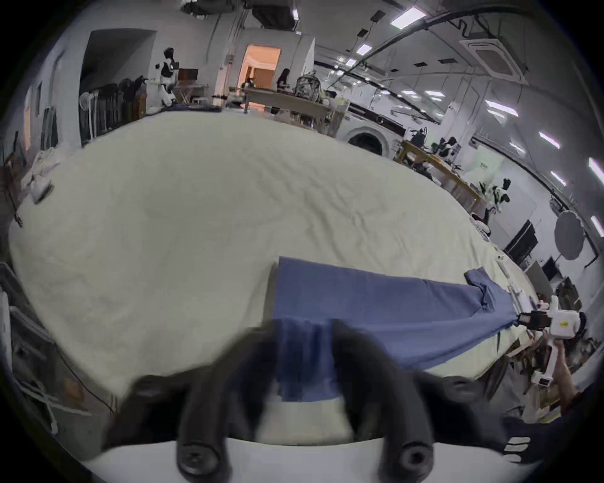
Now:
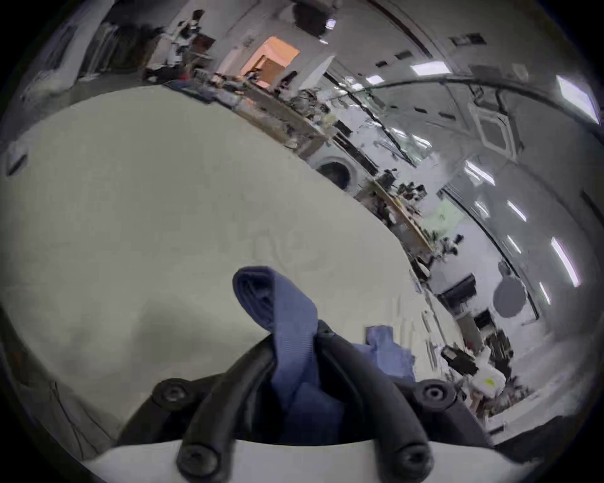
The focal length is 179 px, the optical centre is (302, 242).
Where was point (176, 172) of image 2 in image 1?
[211, 157]
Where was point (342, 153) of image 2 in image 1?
[364, 122]
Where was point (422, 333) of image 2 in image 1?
[502, 279]
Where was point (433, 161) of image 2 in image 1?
[454, 112]
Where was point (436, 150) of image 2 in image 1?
[452, 99]
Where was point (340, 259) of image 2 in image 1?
[403, 208]
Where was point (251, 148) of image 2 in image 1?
[278, 134]
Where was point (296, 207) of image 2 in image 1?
[342, 169]
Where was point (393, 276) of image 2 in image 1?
[458, 223]
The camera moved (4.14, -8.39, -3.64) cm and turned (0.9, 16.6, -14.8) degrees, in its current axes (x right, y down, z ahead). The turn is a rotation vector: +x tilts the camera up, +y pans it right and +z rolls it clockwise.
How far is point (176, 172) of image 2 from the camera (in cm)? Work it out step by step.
Same point in image 1: (211, 157)
Lens distortion: too large to triangulate
Estimated depth ~ 30.9 cm
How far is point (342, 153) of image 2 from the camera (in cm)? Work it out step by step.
Same point in image 1: (364, 122)
Lens distortion: too large to triangulate
Estimated depth ~ 142.6 cm
